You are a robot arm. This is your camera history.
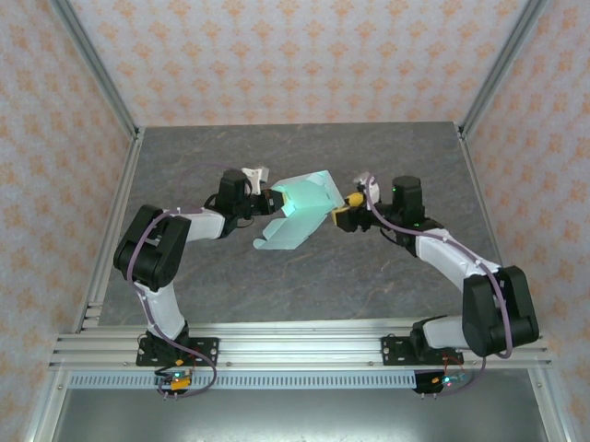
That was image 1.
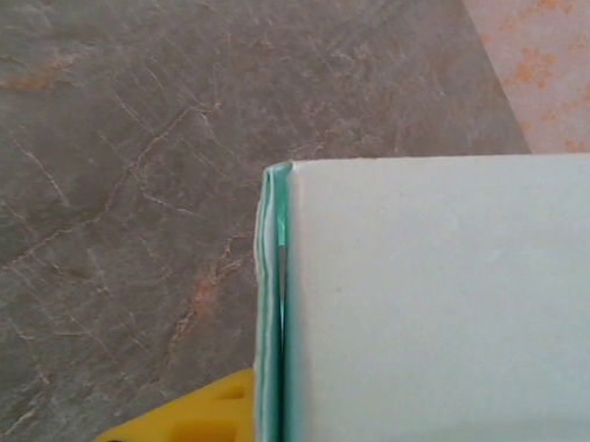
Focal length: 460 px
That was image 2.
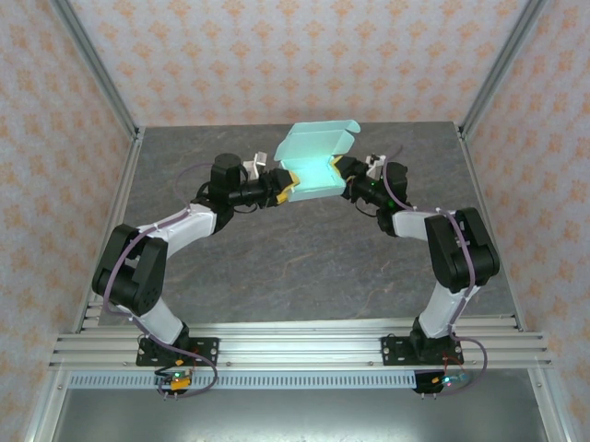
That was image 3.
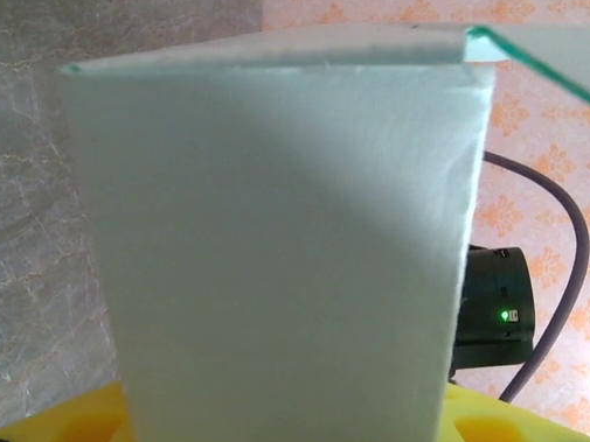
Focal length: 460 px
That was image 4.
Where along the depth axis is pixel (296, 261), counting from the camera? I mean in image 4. 5.1 centimeters
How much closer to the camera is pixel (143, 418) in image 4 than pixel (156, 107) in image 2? 13.5 centimeters
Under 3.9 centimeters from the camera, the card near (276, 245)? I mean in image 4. No
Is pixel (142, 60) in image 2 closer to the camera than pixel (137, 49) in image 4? Yes
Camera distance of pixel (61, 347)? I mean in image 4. 29.4 centimeters
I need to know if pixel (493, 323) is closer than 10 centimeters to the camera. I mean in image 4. No
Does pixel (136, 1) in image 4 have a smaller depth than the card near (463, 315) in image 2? No
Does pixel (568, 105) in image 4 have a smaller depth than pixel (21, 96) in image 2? No
